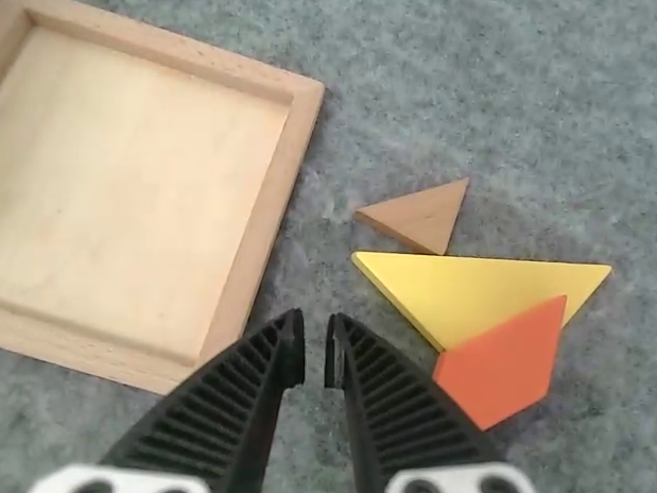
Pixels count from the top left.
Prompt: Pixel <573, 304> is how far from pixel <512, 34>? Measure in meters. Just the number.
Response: 0.127

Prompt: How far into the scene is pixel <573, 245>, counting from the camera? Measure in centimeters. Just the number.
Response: 18.4

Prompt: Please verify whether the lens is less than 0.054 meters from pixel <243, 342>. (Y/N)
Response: N.

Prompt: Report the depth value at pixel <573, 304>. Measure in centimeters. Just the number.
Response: 16.7

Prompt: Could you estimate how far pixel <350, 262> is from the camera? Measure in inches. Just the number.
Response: 6.7

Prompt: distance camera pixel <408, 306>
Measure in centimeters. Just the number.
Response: 16.1

